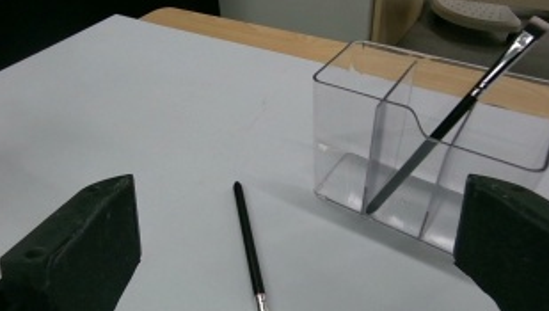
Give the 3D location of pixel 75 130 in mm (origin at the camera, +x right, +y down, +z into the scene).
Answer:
(-202, -25, 385)

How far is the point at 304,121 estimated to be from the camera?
368 mm

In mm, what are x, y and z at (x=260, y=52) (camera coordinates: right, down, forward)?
(-18, -126, 479)

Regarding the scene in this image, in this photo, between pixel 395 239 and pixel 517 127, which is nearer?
pixel 517 127

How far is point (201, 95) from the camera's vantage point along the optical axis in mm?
418

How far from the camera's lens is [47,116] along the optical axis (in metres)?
0.407

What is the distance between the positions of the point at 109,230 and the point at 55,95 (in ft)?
1.416

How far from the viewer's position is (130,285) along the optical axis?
248mm

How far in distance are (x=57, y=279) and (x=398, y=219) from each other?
231mm

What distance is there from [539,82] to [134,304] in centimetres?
27.0

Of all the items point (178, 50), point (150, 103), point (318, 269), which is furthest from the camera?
point (178, 50)

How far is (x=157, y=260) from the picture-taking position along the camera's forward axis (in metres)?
0.262

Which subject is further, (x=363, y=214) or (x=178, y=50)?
(x=178, y=50)

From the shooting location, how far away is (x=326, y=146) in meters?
0.260

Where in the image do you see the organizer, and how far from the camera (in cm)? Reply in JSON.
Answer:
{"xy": [439, 150], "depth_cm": 20.6}

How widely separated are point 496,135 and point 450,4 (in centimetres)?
177.7

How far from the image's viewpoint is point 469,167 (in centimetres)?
20.3

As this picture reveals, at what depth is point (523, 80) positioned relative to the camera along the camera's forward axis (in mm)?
222
